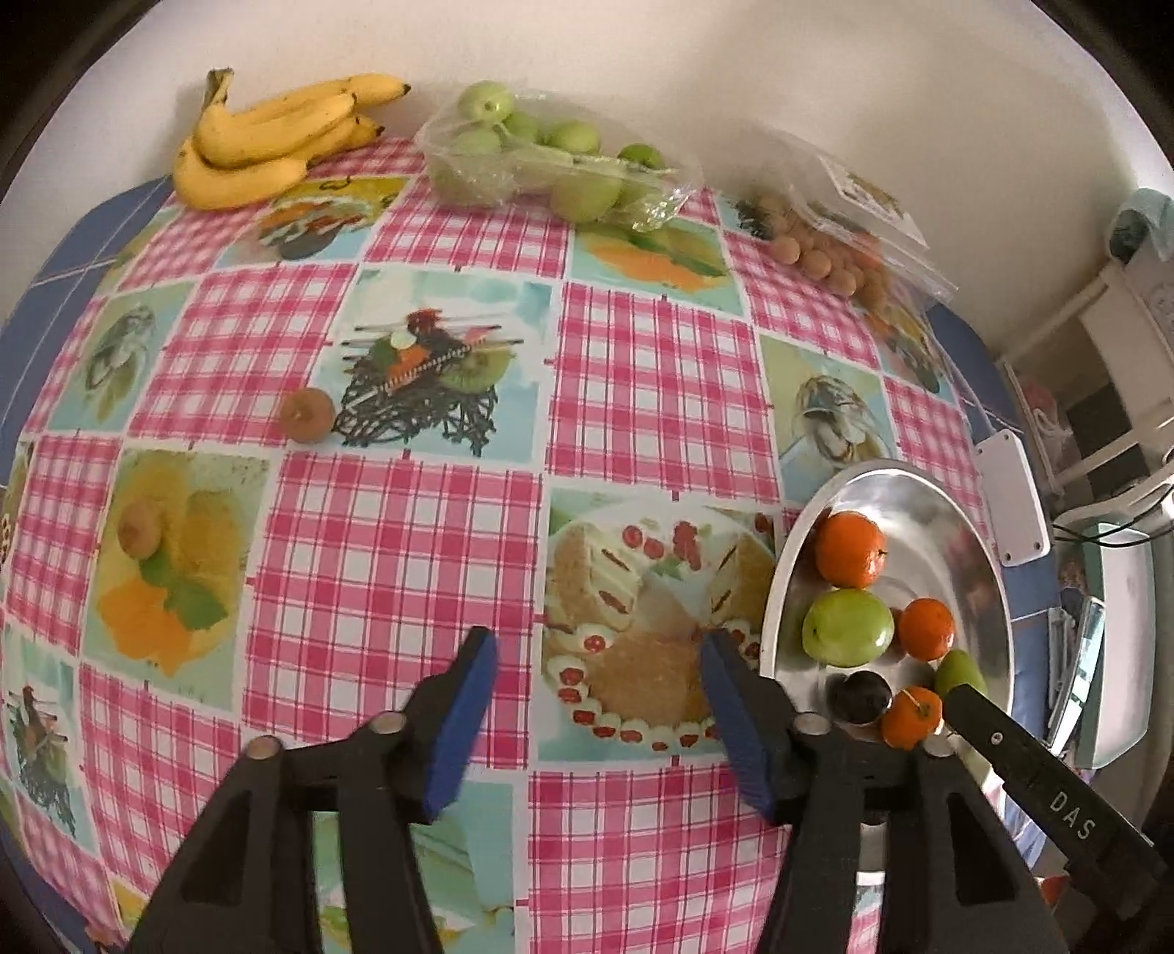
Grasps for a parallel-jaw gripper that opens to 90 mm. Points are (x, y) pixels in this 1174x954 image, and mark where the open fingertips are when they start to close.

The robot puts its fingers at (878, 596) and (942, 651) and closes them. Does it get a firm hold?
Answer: Yes

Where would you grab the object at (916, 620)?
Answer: [[905, 591], [922, 670]]

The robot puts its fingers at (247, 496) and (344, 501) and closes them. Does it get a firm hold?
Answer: No

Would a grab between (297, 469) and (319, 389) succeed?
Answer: Yes

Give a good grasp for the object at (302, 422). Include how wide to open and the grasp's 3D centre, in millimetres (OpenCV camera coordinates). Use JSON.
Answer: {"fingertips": [[273, 457], [355, 396]], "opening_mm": 47, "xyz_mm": [-125, -40, 170]}

